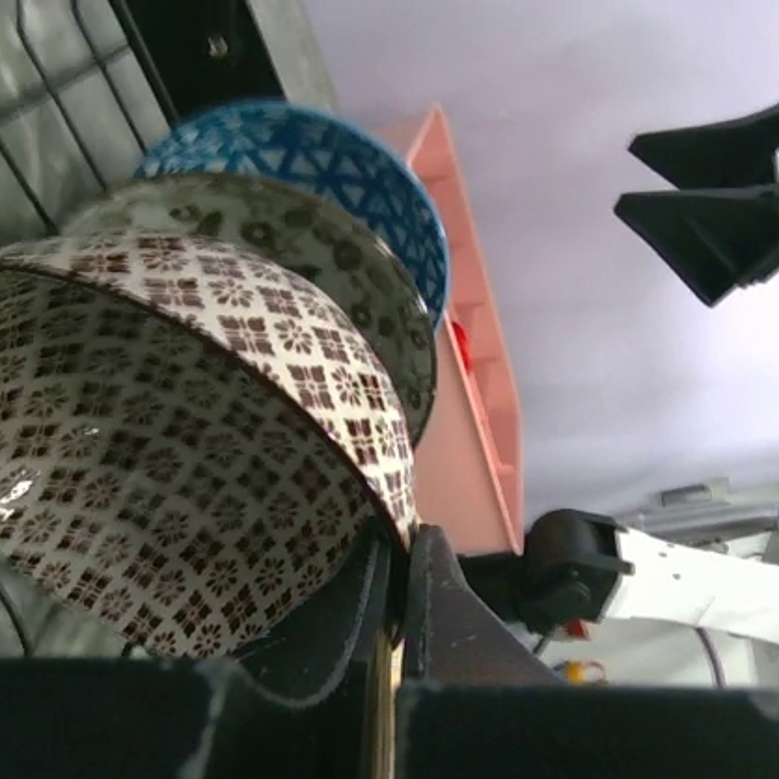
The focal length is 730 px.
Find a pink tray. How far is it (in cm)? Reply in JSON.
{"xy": [468, 451], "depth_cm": 50.4}
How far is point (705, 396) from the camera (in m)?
0.84
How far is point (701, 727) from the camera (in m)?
0.03
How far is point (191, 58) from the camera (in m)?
0.27
